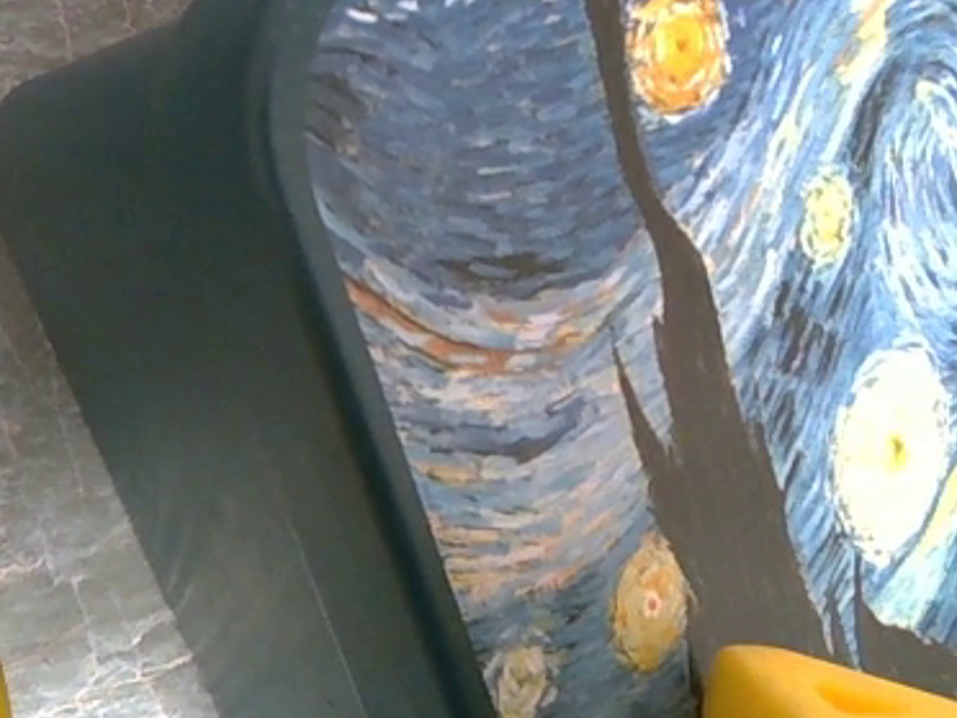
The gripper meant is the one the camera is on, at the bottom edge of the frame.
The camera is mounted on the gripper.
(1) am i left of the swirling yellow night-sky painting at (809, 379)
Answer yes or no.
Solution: Yes
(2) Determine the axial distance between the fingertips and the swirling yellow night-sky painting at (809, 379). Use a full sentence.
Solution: Ignoring sideways offset, the swirling yellow night-sky painting at (809, 379) is ahead of the fingertips along the gripper's pointing direction by 15mm.
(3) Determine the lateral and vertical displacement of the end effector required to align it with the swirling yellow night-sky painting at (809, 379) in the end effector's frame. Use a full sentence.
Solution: To center the swirling yellow night-sky painting at (809, 379) on the tool axis, the gripper moves 43mm to the right and 26mm up.
